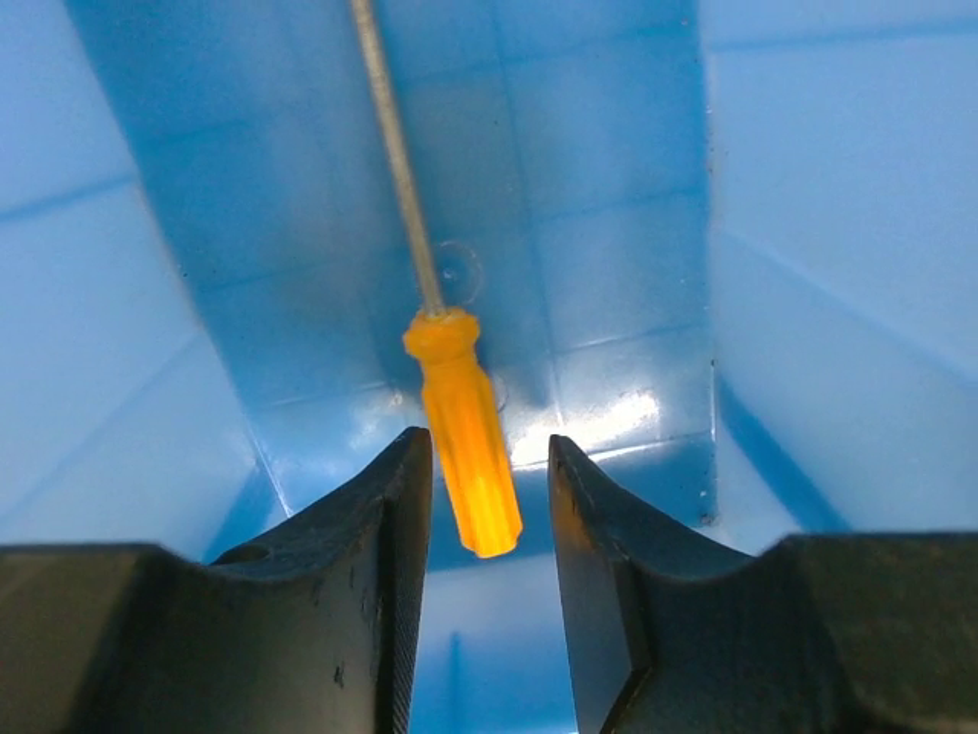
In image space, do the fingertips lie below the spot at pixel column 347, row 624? No.
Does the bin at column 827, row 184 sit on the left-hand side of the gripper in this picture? No.
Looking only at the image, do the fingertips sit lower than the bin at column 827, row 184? Yes.
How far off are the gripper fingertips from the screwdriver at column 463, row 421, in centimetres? The fingertips are 1.0 centimetres from the screwdriver at column 463, row 421.
